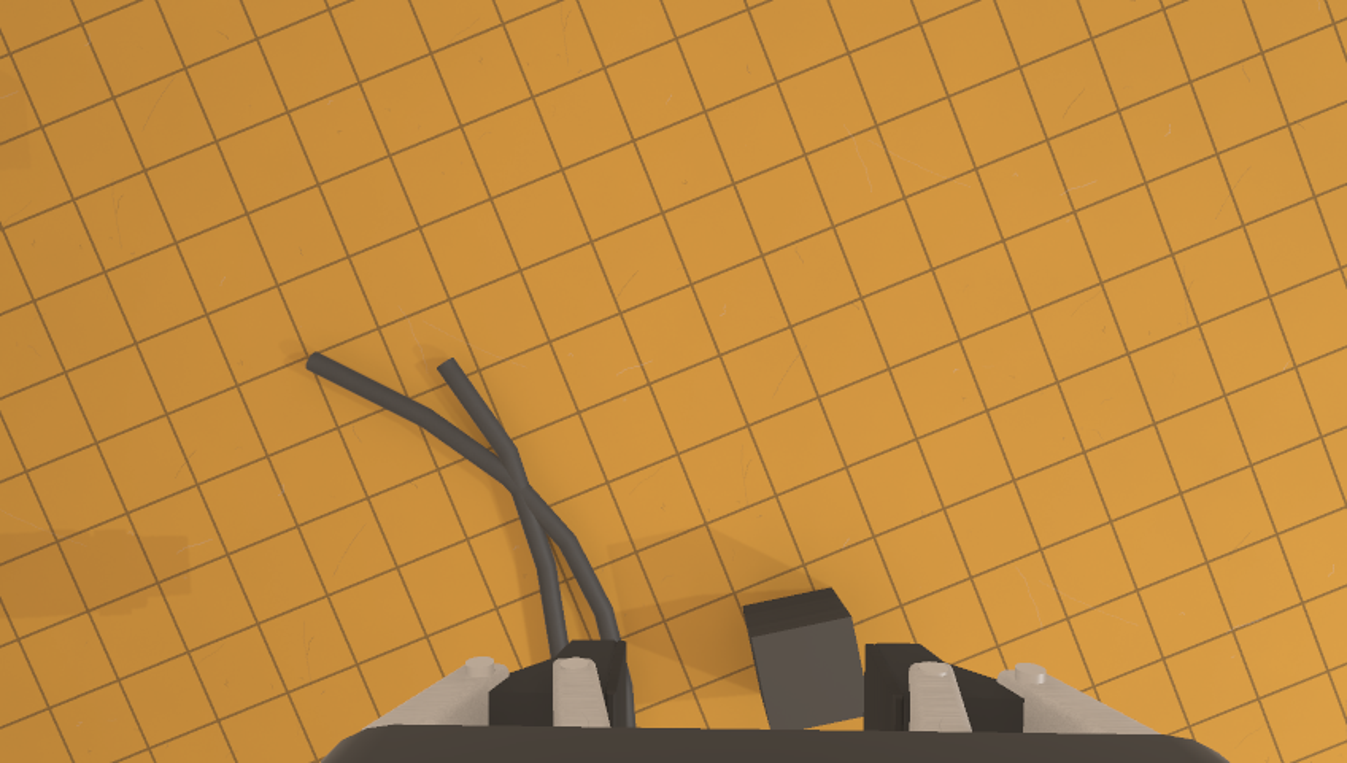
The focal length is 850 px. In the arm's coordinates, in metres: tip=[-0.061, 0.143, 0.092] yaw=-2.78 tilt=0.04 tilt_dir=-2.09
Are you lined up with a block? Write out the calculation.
Block: pixel (806, 660)
Where the gripper would land: (710, 535)
Gap right in the image: about 0.026 m
Gap up in the image: about -0.029 m
Image right, in the arm's axes = (cos(yaw), sin(yaw)) = (cos(-2.78), sin(-2.78)) = (-0.935, -0.354)
Image up, in the arm's axes = (-sin(yaw), cos(yaw)) = (0.354, -0.935)
Move = gap right * image right + gap up * image up = 0.026 * (-0.935, -0.354) + (-0.029) * (0.354, -0.935) = (-0.035, 0.018) m
Target = tip + move = (-0.061, 0.143) + (-0.035, 0.018) = (-0.096, 0.161) m
Length of the move = sqrt((-0.035)^2 + 0.018^2) = 0.039 m
Lined up (within 0.02 m)? 0.039 >= 0.02, so no
